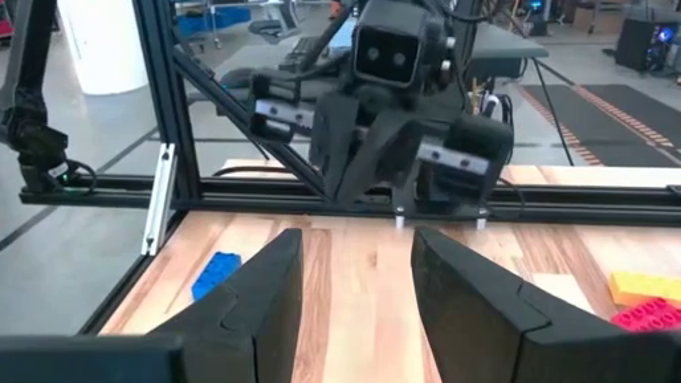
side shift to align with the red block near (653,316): right by 30.2 centimetres
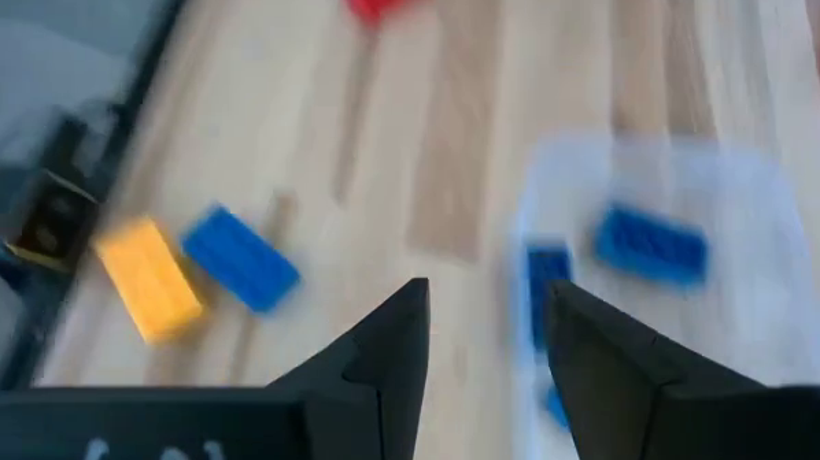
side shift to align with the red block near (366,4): left by 6.8 centimetres
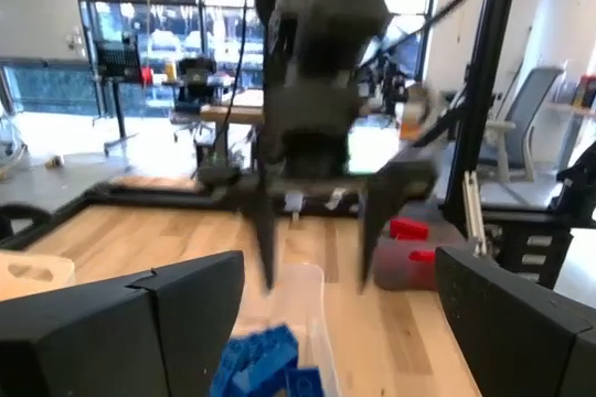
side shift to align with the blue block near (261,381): left by 4.9 centimetres
